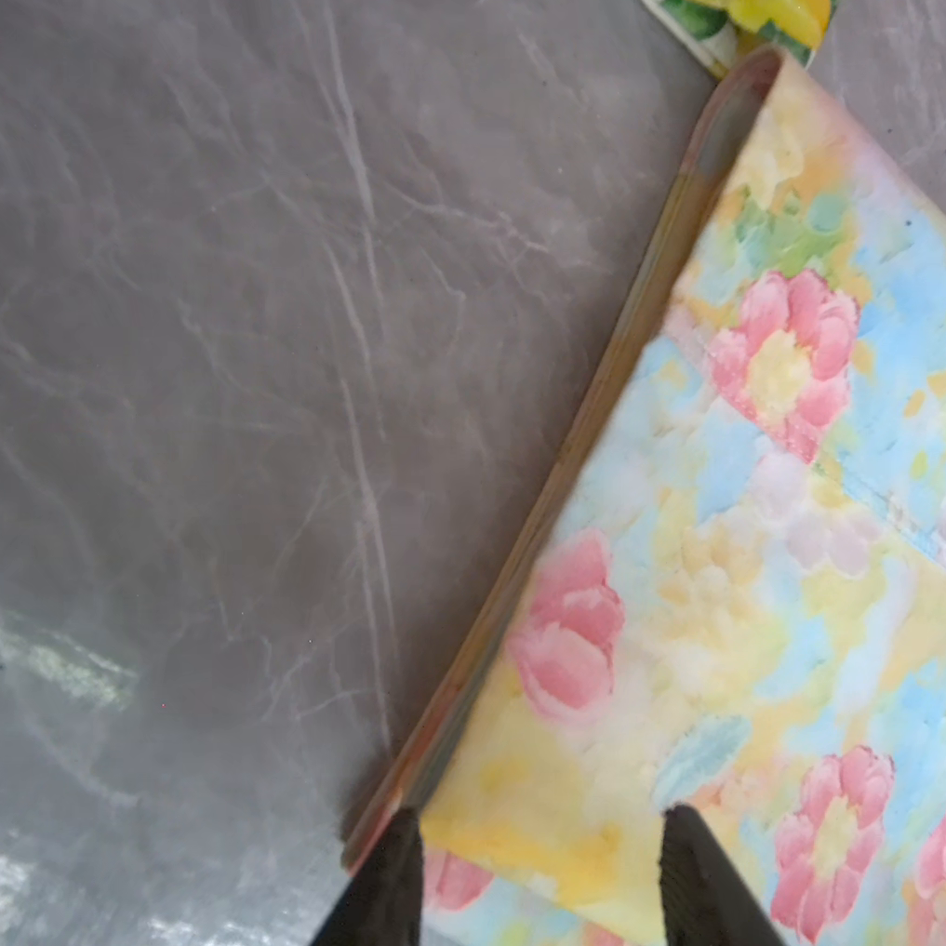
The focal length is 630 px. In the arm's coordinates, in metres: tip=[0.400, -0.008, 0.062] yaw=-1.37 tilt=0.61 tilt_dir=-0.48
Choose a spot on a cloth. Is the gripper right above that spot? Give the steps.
Cloth: at (900, 616)
Spot straight below the gripper: (479, 766)
Gap right in the image: about 0.130 m
Gap up in the image: about 0.014 m
Image right, in the arm's axes = (cos(yaw), sin(yaw)) = (cos(-1.37), sin(-1.37)) = (0.199, -0.980)
Image up, in the arm's axes = (-sin(yaw), cos(yaw)) = (0.980, 0.199)
Move = gap right * image right + gap up * image up = 0.130 * (0.199, -0.980) + 0.014 * (0.980, 0.199) = (0.040, -0.125) m
New position = tip + move = (0.400, -0.008) + (0.040, -0.125) = (0.440, -0.133) m
Distance to move = sqrt(0.040^2 + (-0.125)^2) = 0.131 m
Lined up (within 0.02 m)? 0.131 >= 0.02, so no
